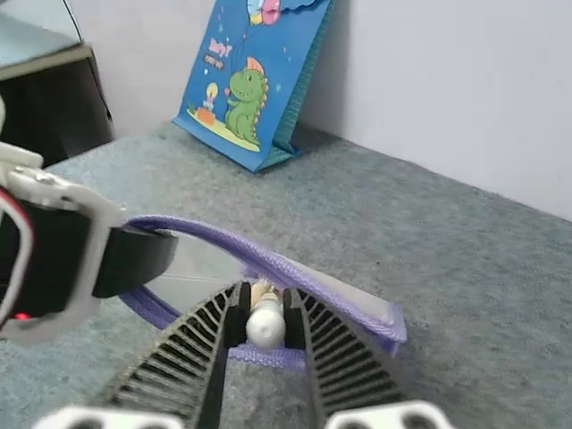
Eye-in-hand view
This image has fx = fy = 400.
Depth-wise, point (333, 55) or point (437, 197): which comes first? Going with point (437, 197).
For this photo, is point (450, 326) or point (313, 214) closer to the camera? Pretty sure it's point (450, 326).
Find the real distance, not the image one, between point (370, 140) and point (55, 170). ~17 inches
